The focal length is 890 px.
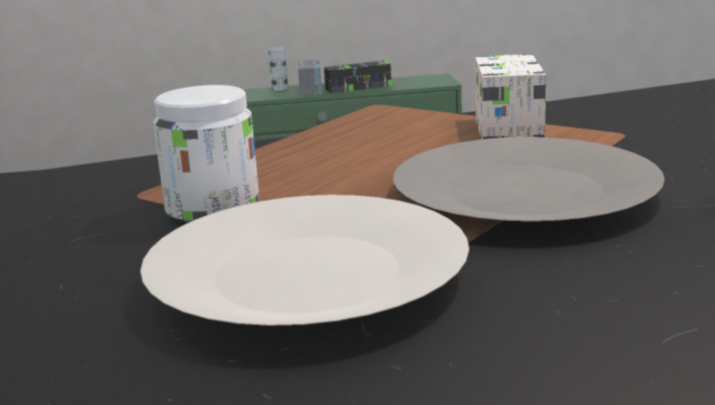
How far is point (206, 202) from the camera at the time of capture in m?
0.753

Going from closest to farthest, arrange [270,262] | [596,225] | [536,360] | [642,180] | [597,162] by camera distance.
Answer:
[536,360] → [270,262] → [596,225] → [642,180] → [597,162]

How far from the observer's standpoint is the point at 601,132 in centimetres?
97.0

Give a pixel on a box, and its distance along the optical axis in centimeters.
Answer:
[510,96], 92.5 centimeters

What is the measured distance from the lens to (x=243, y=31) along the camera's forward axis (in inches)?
149.02

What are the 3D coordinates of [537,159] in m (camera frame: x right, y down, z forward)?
(0.175, -0.042, 0.865)

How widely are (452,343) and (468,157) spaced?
0.350 meters

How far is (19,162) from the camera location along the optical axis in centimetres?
385.7

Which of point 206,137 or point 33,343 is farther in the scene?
point 206,137

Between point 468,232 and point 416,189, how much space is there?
0.081 metres

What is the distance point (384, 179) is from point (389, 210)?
0.446 ft

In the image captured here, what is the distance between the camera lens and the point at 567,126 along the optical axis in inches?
39.56

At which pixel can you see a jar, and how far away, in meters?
(205, 151), 0.738 meters

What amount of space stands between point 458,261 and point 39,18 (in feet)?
11.318

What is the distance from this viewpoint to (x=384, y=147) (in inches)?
37.78

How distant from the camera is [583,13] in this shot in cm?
393.3

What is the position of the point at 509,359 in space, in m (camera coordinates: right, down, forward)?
(0.090, 0.093, 0.527)

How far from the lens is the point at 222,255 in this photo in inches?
26.85

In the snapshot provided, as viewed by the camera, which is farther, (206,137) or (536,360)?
(206,137)
